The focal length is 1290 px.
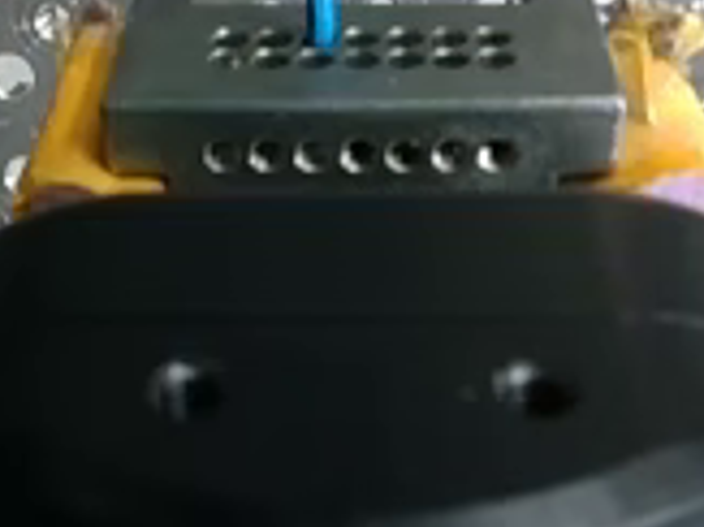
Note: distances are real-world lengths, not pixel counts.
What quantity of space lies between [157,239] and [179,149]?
3.3 centimetres

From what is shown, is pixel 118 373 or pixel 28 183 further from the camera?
pixel 28 183

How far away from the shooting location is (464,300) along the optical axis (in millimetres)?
83

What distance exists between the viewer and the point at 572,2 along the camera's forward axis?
132mm

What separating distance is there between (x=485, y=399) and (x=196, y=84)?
5.6 cm

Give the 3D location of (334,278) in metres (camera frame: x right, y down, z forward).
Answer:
(-0.001, 0.001, 0.084)

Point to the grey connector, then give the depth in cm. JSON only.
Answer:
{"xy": [352, 144], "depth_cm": 12.2}

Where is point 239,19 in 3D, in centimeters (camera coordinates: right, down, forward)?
(-1.1, -2.4, 13.0)

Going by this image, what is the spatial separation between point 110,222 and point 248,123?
0.101 ft

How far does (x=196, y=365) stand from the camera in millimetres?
78

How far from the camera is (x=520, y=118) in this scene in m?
0.12

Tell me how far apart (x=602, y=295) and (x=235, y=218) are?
0.03 meters

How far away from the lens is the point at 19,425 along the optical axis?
7.4cm

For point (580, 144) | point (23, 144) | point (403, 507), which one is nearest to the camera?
point (403, 507)

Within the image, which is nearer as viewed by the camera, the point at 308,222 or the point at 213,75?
the point at 308,222

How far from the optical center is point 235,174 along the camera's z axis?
122 millimetres

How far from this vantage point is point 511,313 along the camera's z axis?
82mm

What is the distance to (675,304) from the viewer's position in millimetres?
83
